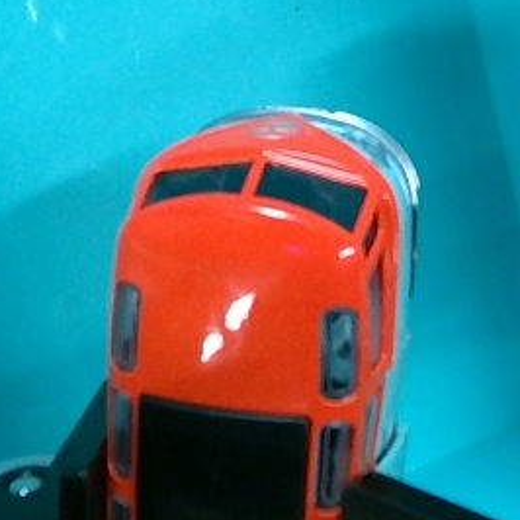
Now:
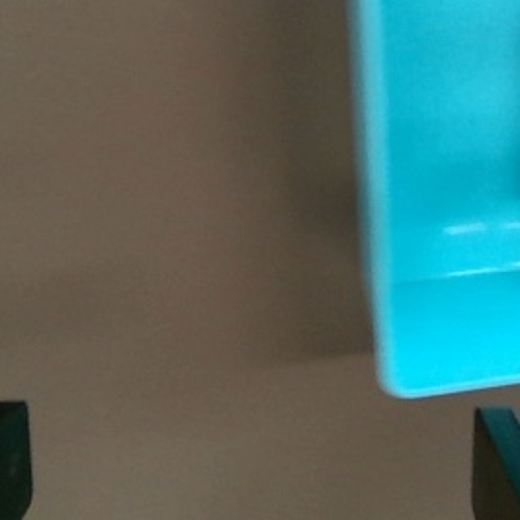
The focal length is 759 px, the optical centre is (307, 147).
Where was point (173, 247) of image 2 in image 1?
out of view
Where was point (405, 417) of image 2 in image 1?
out of view
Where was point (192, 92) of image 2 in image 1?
out of view
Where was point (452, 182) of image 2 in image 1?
hidden
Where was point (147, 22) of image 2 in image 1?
out of view
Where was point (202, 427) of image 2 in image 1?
out of view
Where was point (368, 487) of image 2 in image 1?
out of view
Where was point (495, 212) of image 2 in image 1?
hidden
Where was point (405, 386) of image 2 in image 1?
out of view
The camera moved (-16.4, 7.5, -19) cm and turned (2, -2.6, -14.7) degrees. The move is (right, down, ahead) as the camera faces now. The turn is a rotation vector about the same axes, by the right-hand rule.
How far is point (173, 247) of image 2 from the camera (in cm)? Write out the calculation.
In image 1: out of view, so can't triangulate
Depth ≈ 44.4 cm
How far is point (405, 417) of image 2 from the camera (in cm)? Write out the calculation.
In image 1: out of view, so can't triangulate
Depth ≈ 49.8 cm
